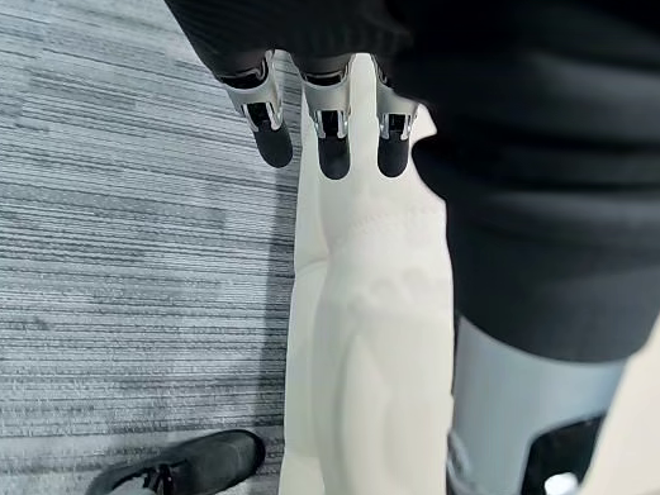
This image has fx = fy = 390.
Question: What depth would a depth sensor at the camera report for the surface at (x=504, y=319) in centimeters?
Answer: 6.2 centimetres.

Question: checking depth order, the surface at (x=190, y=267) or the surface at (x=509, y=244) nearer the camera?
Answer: The surface at (x=509, y=244).

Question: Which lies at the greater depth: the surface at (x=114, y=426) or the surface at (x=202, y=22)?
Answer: The surface at (x=114, y=426).

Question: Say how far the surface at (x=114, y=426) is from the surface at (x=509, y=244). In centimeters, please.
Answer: 62.1 centimetres.

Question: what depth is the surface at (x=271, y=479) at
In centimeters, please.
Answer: 56.0 centimetres.

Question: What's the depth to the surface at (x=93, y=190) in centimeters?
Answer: 61.8 centimetres.

